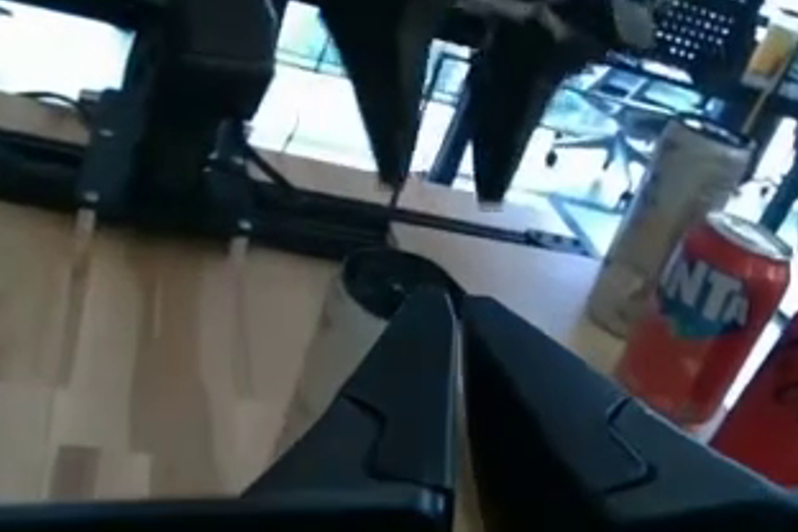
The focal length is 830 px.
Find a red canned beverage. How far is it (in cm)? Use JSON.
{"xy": [725, 280], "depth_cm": 46.2}
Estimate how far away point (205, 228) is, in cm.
60.1
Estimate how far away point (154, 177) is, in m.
0.590
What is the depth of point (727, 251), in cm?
46.4
